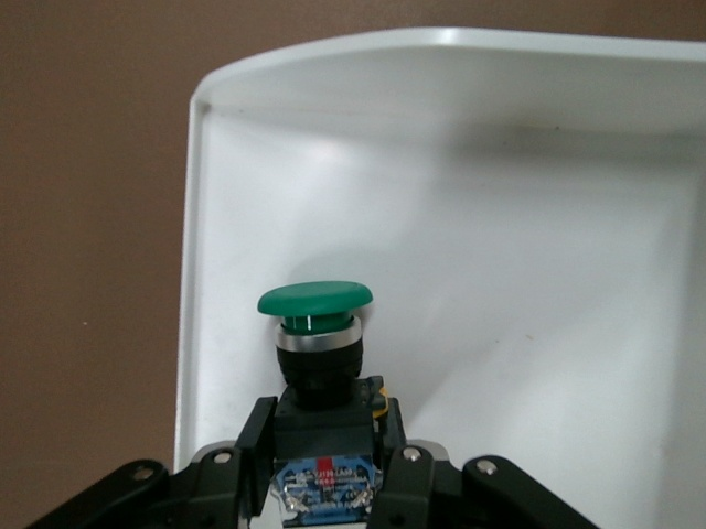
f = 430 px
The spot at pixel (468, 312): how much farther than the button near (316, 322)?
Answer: About 2.9 centimeters
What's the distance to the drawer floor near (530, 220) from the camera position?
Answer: About 16.0 centimeters
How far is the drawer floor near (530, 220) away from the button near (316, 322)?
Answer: About 8.9 centimeters
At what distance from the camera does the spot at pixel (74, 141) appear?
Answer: About 24.6 centimeters
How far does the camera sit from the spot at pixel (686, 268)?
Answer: About 16.0 centimeters
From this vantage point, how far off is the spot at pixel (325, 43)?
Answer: About 11.4 centimeters
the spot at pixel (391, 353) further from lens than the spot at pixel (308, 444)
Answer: Yes
